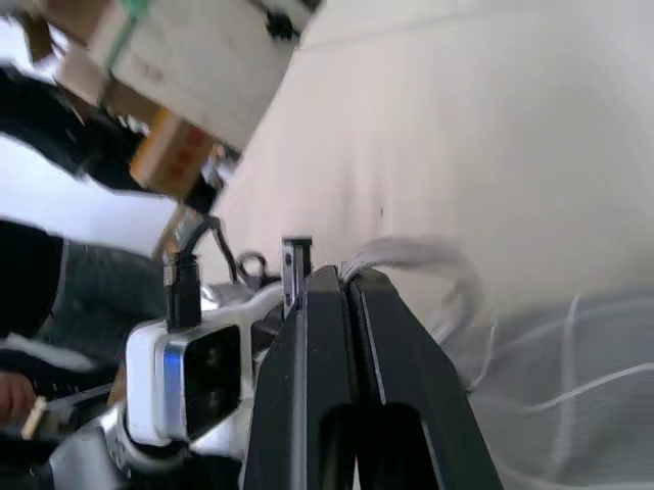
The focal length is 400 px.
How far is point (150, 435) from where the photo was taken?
0.17m

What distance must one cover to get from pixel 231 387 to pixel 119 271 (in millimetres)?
861

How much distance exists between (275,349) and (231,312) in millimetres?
145

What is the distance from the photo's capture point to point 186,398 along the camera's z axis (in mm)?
167

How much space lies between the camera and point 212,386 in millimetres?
177

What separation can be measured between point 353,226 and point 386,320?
282 millimetres

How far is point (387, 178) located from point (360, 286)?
27.0 centimetres

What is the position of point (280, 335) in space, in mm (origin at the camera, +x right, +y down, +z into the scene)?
(-7, 16, 70)

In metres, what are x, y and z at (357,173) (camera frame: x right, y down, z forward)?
(0.033, -0.067, 0.379)

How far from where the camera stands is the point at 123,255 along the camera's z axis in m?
0.95

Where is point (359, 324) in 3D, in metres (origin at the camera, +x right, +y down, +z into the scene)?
(0.007, 0.014, 0.071)

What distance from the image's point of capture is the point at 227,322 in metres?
0.20

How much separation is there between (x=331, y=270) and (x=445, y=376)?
0.130ft

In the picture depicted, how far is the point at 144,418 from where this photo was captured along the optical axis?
0.17m

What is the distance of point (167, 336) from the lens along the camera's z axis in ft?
0.58

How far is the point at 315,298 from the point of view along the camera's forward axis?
7.5cm

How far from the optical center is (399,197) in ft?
1.03
